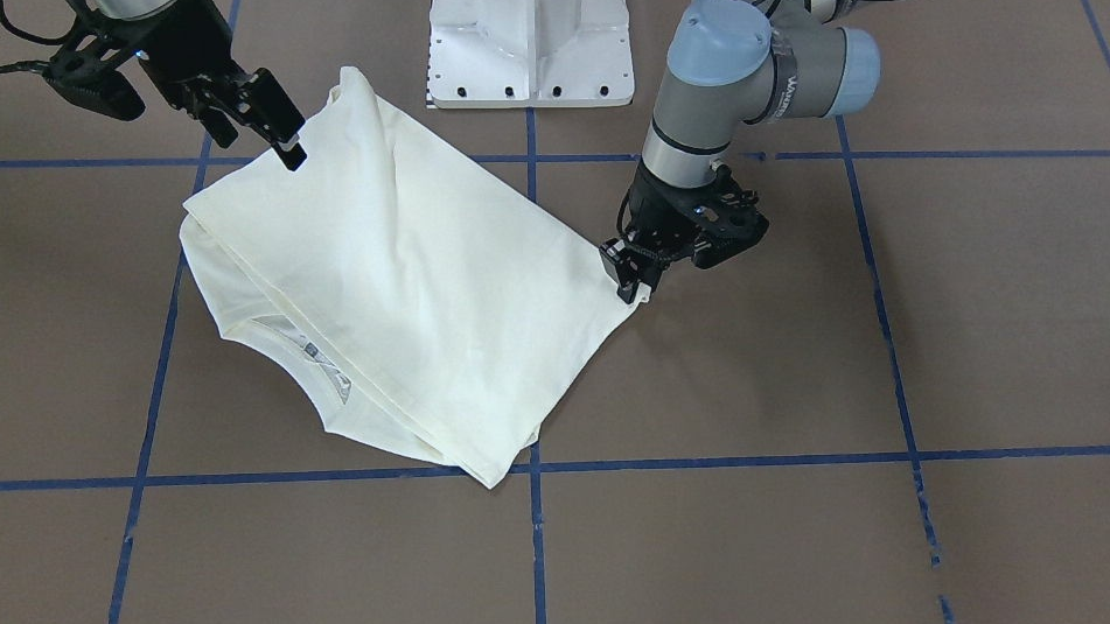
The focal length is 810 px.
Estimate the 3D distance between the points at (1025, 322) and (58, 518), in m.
1.052
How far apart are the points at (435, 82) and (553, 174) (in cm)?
19.9
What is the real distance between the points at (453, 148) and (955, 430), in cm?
67.4
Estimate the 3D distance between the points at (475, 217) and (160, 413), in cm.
40.1
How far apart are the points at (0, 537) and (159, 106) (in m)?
0.539
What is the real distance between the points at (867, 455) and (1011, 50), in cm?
66.5
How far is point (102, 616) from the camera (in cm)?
75.6
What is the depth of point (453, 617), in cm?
77.4
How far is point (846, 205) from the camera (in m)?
0.995
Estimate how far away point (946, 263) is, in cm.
96.6
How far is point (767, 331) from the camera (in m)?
0.917
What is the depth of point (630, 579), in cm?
79.0
